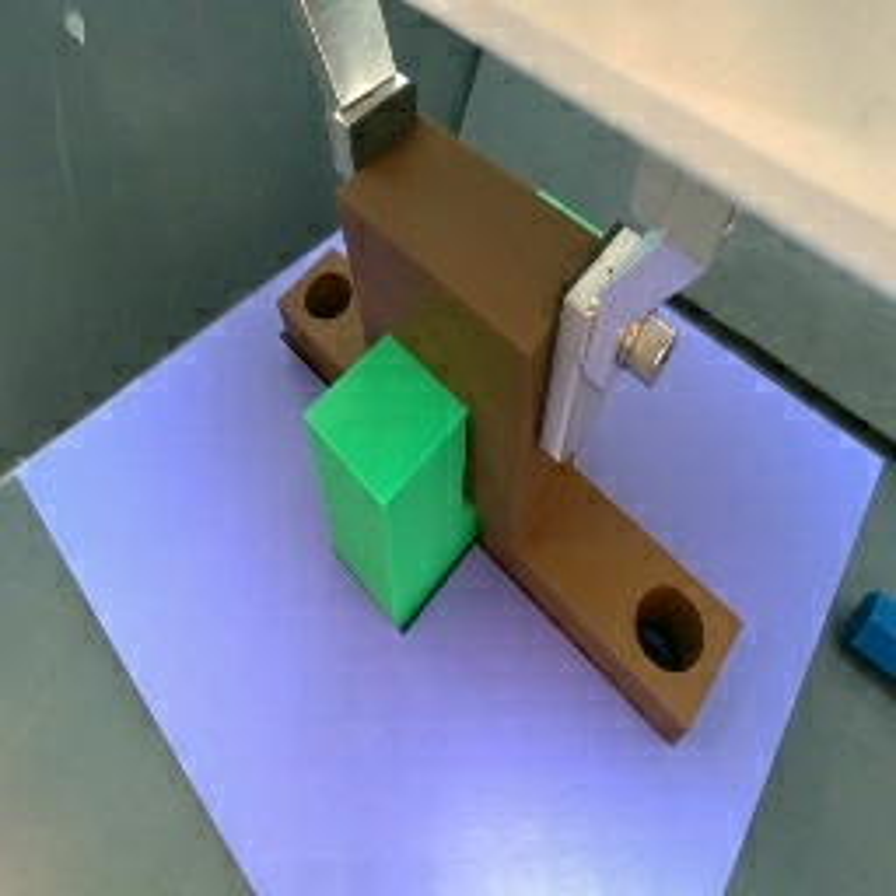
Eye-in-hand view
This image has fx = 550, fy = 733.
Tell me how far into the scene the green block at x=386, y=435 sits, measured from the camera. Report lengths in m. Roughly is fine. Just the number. 0.14
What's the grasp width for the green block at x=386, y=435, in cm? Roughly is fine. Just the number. 6
